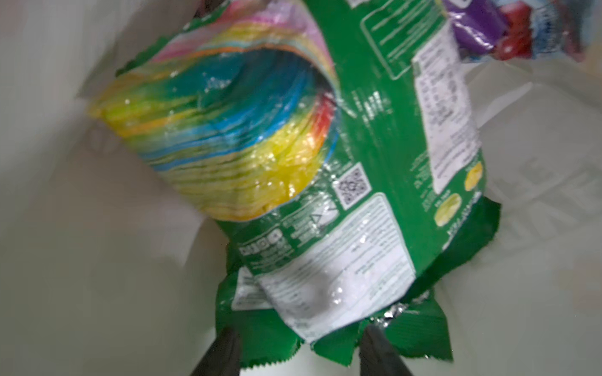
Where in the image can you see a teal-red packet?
(545, 3)

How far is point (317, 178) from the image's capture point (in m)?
0.10

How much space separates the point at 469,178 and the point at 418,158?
0.04 metres

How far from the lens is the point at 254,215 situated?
0.10 metres

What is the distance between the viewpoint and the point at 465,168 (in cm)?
13.2

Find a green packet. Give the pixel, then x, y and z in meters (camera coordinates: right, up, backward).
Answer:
(373, 148), at (0.026, 0.013, -0.100)

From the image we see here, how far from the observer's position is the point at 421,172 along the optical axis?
0.12 m

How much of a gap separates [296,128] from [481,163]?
10.4 centimetres

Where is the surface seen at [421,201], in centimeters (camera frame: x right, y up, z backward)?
(5.1, -0.5, -12.2)

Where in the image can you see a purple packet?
[466,11]

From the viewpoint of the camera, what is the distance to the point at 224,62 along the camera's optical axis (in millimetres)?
81

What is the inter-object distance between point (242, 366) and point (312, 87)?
0.12m

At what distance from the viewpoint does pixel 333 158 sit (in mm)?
95

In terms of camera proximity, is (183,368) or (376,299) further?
(183,368)

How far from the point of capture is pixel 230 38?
8.2cm

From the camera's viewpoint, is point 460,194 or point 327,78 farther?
point 460,194

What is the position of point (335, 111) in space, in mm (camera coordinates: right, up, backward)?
(11, 23, -90)

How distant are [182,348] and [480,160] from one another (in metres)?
0.20

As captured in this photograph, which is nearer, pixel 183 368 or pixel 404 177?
pixel 404 177

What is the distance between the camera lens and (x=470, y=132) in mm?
127
